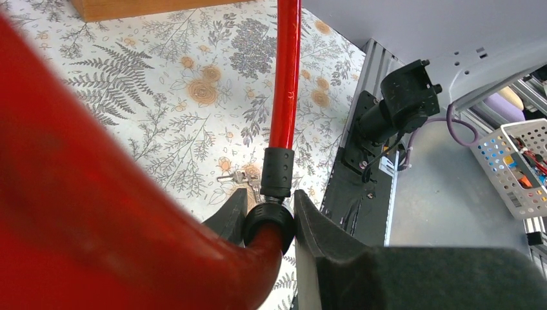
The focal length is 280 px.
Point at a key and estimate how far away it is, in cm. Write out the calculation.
Location: (238, 177)
Endpoints: (218, 177), (246, 177)
Apparent span = 246 − 218 = 28 px
Real span ≈ 3.8 cm
Depth = focal length × real span ÷ apparent span = 280 × 3.8 ÷ 28 = 38.0 cm
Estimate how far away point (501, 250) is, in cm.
3.4
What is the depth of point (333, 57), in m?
0.594
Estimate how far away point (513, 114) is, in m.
0.790
